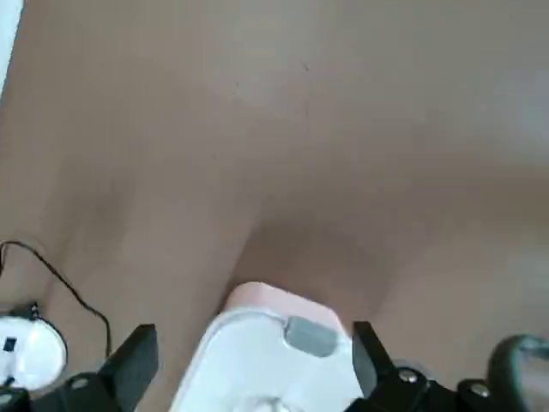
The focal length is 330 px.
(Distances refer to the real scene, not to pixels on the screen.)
line length pixel (471, 190) to pixel (507, 260): 0.143 metres.
3D distance between pixel (293, 133) and pixel (407, 227): 0.236 metres.
depth at pixel (471, 190): 0.520 metres.
Euclidean pixel (290, 27)–pixel (251, 298): 0.375 metres.
